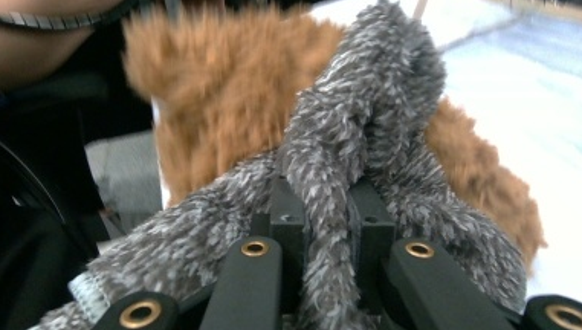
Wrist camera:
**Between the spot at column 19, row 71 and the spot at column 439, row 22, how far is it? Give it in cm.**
52.5

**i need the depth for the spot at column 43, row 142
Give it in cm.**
44.6

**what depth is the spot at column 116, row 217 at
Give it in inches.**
17.2

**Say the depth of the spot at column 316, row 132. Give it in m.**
0.092

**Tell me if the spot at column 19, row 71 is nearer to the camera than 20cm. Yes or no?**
no

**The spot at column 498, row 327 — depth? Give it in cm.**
5.0

